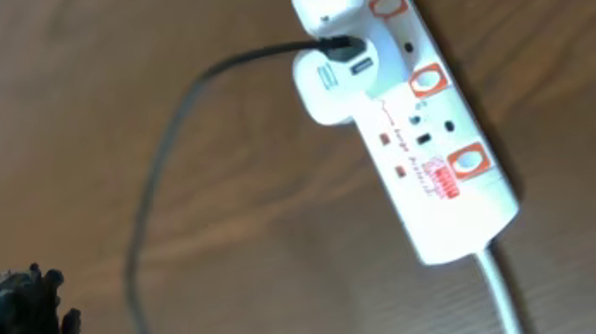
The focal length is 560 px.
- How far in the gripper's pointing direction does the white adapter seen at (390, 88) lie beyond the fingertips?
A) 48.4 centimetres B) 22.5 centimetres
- B) 22.5 centimetres
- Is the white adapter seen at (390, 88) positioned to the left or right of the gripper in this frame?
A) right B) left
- A) right
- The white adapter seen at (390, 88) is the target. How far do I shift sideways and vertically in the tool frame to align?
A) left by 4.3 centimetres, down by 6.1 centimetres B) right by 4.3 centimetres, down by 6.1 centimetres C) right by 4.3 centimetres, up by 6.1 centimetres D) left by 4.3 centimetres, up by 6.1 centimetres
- B) right by 4.3 centimetres, down by 6.1 centimetres
